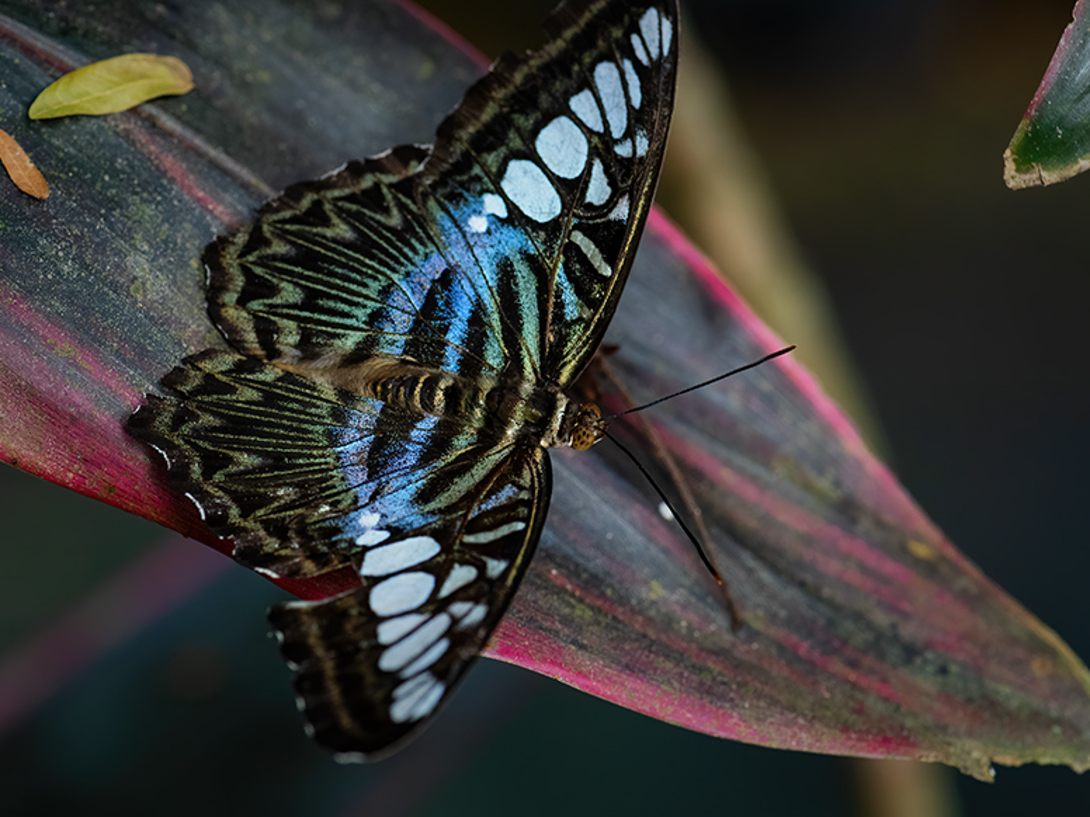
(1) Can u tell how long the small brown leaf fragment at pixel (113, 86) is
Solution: 16 mm
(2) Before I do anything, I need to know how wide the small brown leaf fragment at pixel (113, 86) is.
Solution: 5 mm
